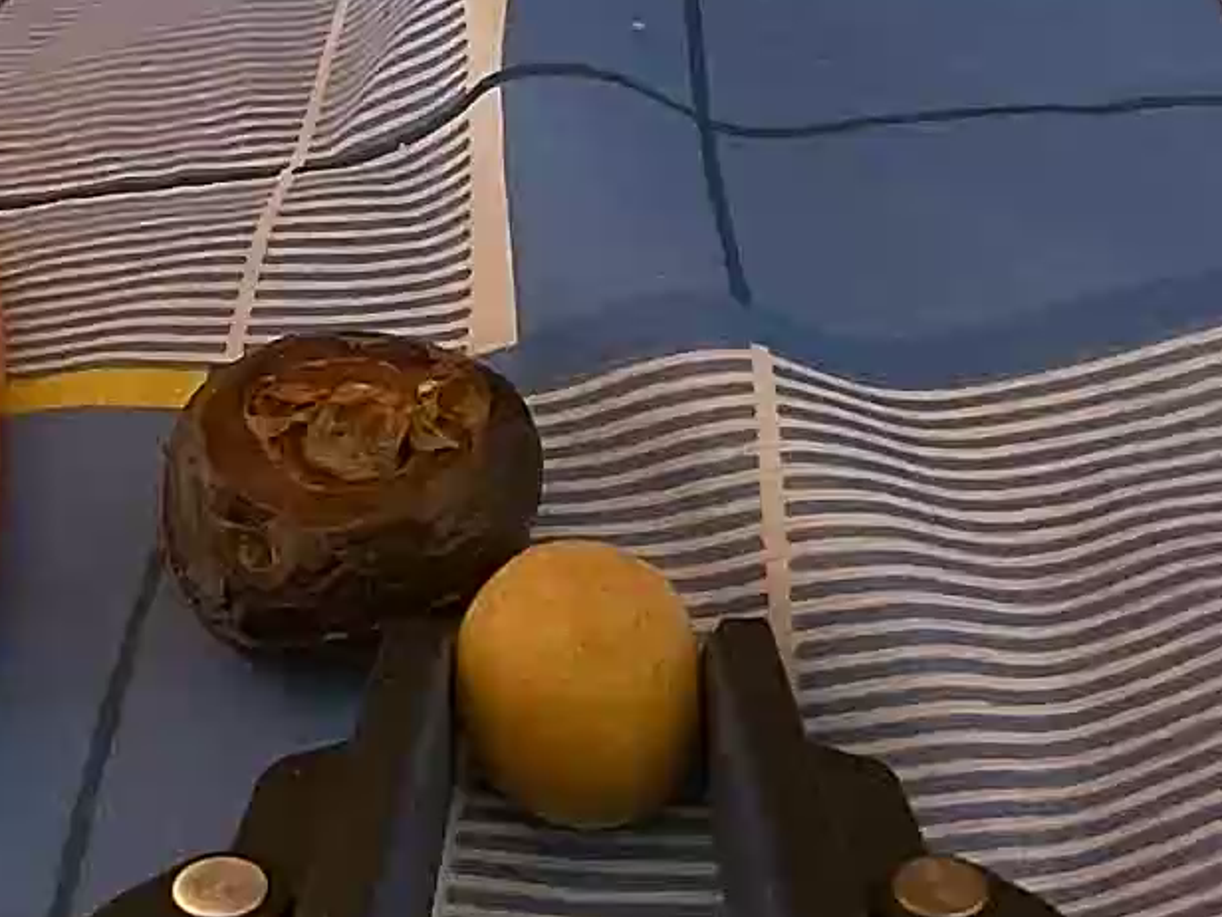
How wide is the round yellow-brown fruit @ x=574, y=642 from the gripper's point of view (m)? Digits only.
0.023

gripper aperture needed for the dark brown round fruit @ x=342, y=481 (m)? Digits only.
0.043

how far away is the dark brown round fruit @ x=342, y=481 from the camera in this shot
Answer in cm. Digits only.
12.9

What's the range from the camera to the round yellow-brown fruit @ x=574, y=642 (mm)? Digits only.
112

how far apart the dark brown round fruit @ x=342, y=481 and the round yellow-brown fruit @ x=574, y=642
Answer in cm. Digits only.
3.3

